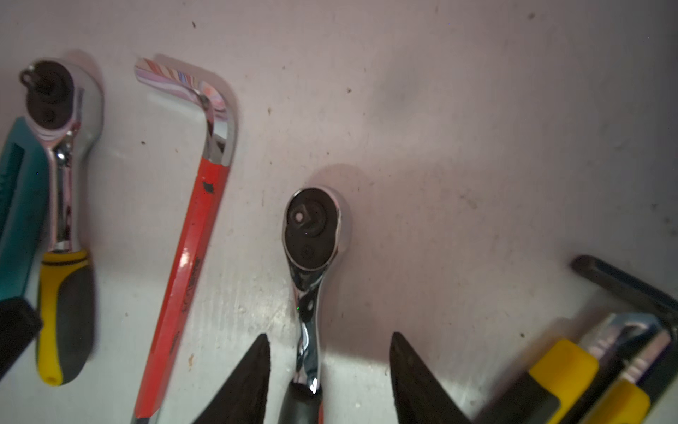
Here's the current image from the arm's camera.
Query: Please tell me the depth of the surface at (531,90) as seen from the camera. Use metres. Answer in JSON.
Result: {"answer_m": 0.09}
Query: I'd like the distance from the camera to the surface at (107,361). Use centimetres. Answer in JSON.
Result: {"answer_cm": 13}
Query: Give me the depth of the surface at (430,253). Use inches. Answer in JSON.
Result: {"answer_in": 4}
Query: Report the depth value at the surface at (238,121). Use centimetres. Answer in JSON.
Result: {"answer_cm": 11}
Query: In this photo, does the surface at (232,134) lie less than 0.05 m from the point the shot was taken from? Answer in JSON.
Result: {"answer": false}
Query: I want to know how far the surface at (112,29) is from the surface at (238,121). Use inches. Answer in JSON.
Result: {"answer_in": 3}
